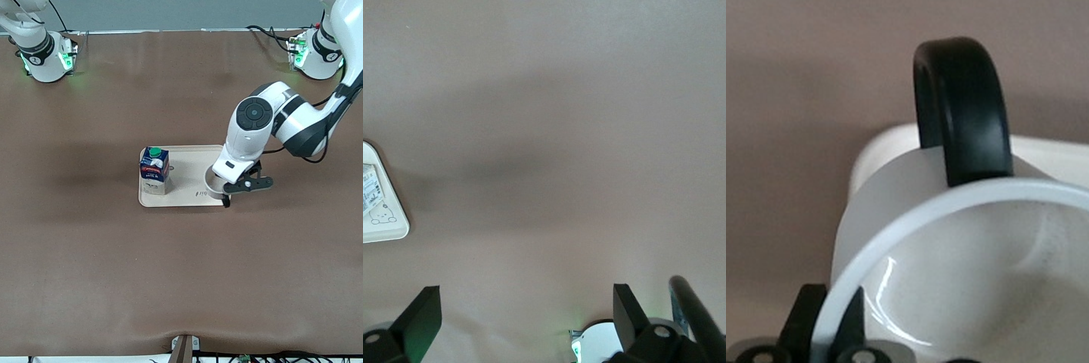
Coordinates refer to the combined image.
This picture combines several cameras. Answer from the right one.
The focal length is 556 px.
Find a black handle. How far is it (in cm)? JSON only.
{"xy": [962, 108], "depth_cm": 12.8}
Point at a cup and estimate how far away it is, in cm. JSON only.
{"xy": [1030, 322], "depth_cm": 18.6}
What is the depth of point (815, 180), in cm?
30.4
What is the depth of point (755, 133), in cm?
30.1
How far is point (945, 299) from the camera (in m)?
0.194
